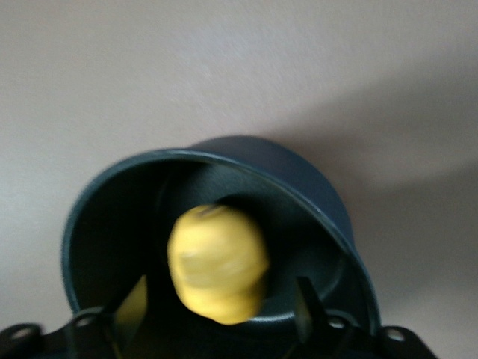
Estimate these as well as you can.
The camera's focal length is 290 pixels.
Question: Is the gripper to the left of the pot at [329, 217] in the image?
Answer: Yes.

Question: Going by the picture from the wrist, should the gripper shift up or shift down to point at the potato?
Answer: Up.

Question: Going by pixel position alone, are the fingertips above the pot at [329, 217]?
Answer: No.

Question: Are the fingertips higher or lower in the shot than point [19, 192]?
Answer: Lower.

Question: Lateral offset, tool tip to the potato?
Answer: 0.2cm to the left.

